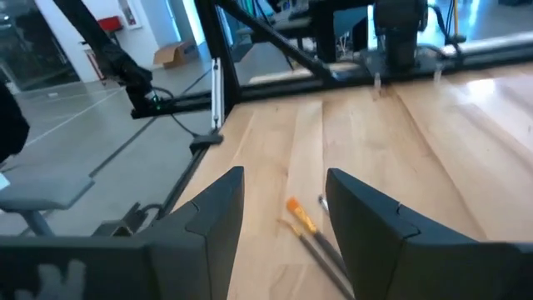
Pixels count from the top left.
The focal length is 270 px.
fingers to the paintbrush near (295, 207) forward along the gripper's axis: 6.5 inches.
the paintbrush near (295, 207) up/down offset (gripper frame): Down by 4.3 inches.
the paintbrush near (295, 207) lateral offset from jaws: Right by 0.9 inches.
